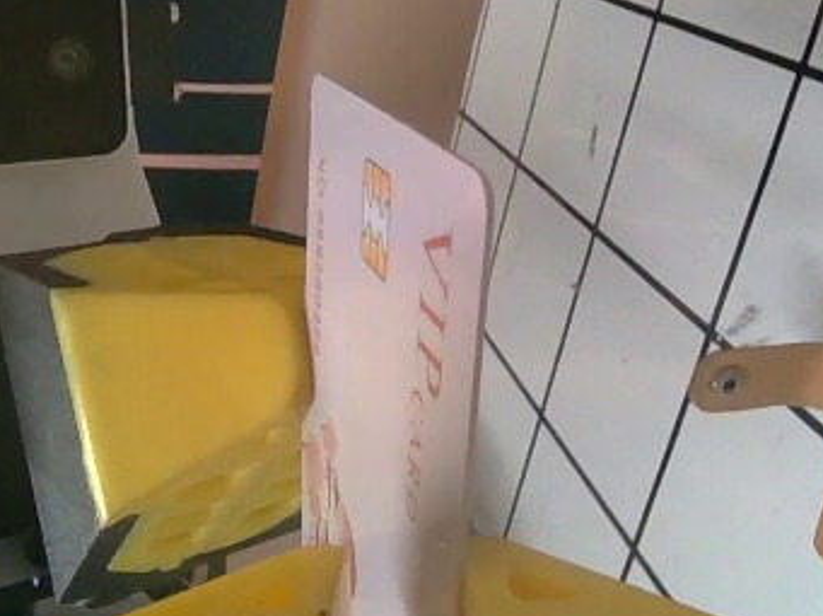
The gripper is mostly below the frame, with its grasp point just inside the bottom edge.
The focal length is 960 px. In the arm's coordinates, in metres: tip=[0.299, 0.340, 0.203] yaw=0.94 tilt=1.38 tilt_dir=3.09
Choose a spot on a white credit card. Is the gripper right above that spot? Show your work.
White credit card: pixel (394, 208)
Going straight down, the gripper lands: right of the picture
Gap right in the picture ≈ 0.020 m (as if seen from straight overhead; perspective puts the point's pixel left of the landing spot)
Gap up in the picture ≈ 0.031 m
Picture right, in the arm's axes = (cos(yaw), sin(yaw)) = (cos(0.94), sin(0.94)) = (0.590, 0.808)
Picture up, in the arm's axes = (-sin(yaw), cos(yaw)) = (-0.808, 0.590)
Move = gap right × picture right + gap up × picture up = 0.020 × (0.590, 0.808) + 0.031 × (-0.808, 0.590) = (-0.013, 0.034) m
New position = tip + move = (0.299, 0.340) + (-0.013, 0.034) = (0.286, 0.374) m
Length of the move = √((-0.013)² + 0.034²) = 0.036 m
Lined up (within 0.02 m)? 0.036 ≥ 0.02, so no
